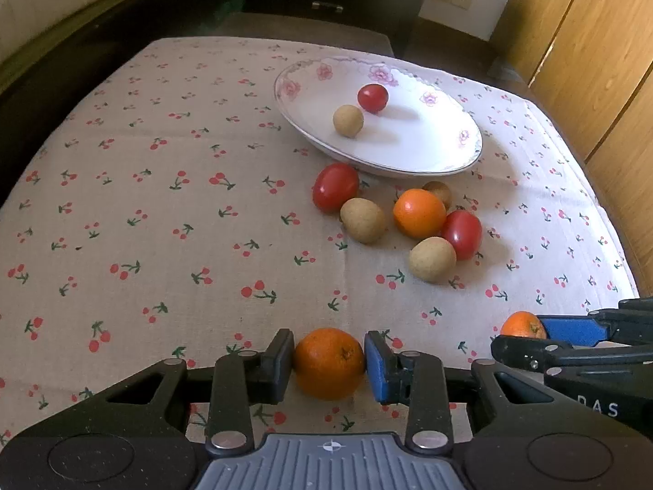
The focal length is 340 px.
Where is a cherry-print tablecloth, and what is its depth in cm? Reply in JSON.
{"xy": [149, 225], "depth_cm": 19.1}
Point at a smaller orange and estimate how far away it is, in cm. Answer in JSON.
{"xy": [520, 324], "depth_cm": 18.4}
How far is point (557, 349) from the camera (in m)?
0.14
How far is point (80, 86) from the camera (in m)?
0.26
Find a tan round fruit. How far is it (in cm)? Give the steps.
Position in the image: (348, 120)
Opposite edges: (335, 110), (360, 130)
Apparent size = sqrt((360 - 335)**2 + (130 - 110)**2) = 32 px
Physical size ~ 2.6 cm
Distance = focal length * physical size / apparent size = 340 * 2.6 / 32 = 27.6 cm
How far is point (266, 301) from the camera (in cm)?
18.3
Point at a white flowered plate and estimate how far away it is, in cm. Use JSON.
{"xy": [447, 152], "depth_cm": 27.9}
